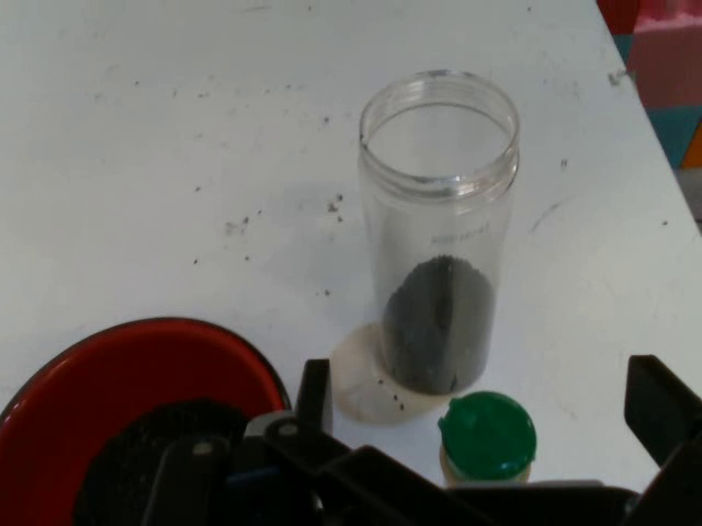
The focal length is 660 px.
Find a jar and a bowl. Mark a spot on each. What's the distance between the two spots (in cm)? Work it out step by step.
Jar: at (439, 251), depth ≈ 27.1 cm
Bowl: at (104, 357), depth ≈ 35.6 cm
Offset across the image ≈ 17.6 cm
Depth offset = 35.6 − 27.1 = 8.5 cm
Straight-line distance = √(offset across the image² + depth offset²) = √(17.6² + 8.5²) = 19.5 cm
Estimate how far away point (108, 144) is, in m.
0.534
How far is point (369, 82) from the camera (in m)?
0.549
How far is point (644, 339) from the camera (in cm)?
38.7
